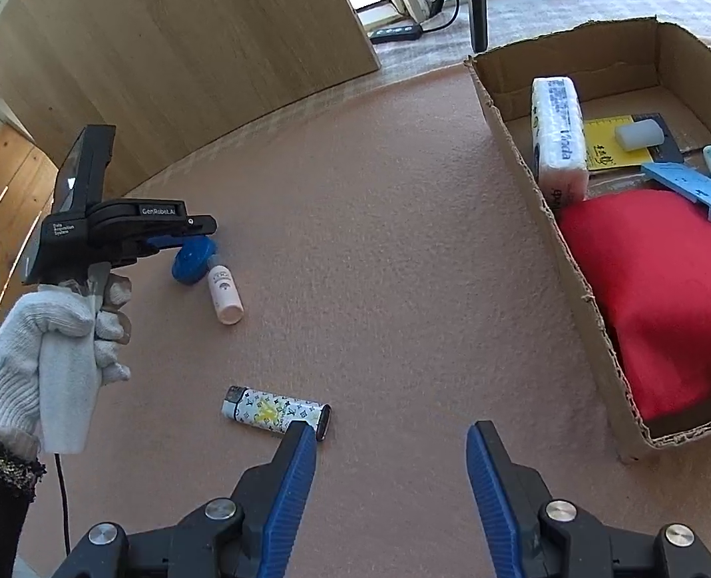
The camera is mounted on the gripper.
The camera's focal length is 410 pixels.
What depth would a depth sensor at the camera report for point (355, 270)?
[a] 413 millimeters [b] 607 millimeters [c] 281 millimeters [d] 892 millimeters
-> [c]
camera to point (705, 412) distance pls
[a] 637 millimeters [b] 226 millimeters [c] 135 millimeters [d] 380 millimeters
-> [c]
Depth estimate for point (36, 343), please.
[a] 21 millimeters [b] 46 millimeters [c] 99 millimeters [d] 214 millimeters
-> [d]
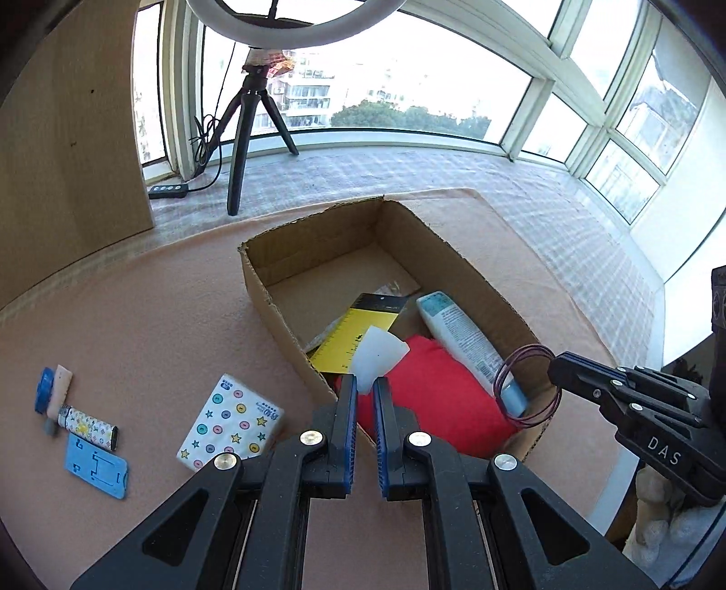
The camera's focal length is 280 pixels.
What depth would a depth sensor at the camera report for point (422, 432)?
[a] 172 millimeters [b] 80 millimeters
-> [b]
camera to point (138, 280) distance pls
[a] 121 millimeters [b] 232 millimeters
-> [b]
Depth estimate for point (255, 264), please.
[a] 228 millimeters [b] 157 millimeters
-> [a]
